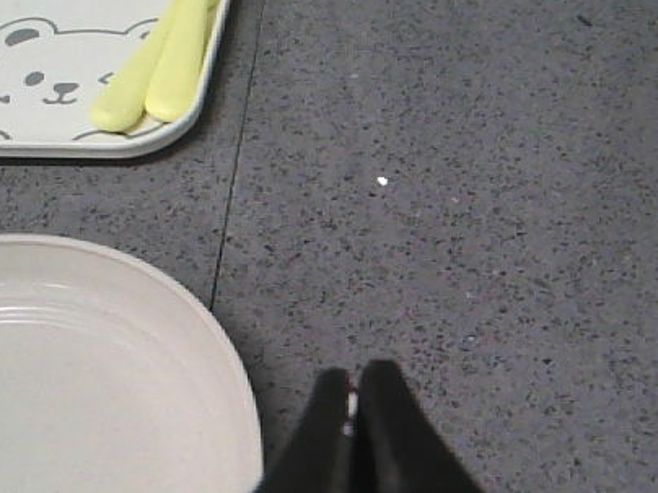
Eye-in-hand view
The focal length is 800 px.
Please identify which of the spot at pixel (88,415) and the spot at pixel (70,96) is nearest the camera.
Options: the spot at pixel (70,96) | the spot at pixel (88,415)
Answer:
the spot at pixel (88,415)
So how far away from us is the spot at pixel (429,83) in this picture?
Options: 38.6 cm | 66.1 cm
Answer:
38.6 cm
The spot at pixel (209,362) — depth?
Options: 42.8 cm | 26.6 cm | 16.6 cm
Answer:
26.6 cm
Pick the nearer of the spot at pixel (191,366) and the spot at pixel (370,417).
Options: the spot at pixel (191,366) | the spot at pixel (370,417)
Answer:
the spot at pixel (370,417)
